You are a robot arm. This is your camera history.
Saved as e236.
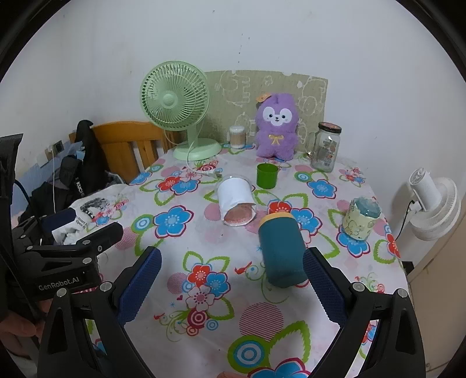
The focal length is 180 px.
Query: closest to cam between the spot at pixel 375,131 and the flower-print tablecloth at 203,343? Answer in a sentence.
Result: The flower-print tablecloth at 203,343 is closer to the camera.
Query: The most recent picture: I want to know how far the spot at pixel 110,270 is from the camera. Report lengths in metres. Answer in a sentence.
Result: The camera is 0.251 m from the spot at pixel 110,270.
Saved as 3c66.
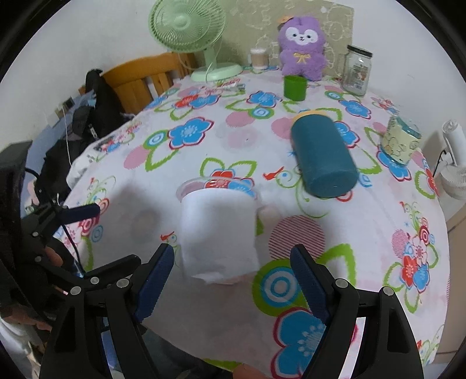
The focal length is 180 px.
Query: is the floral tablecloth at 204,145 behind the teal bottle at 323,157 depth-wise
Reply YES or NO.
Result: YES
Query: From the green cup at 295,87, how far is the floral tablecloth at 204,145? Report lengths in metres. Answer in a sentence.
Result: It comes to 0.228 m.
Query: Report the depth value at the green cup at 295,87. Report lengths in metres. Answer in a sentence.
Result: The depth is 0.300 m.
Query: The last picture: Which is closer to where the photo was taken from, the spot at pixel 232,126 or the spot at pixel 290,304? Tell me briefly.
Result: The spot at pixel 290,304.
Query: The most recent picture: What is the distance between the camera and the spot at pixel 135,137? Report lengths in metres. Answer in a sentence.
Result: That's 0.328 m.
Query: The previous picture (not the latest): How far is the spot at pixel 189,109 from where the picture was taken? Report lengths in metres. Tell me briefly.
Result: Somewhere near 0.436 m.
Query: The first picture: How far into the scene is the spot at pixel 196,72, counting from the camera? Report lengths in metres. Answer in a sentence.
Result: It's 0.375 m away.
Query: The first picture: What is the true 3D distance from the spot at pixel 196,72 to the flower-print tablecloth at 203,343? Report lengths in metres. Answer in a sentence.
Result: It's about 0.557 m.
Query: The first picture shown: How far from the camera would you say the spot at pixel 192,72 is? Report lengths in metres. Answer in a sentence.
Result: It's 0.375 m away.
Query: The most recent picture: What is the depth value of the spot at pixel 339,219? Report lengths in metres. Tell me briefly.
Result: About 0.174 m.
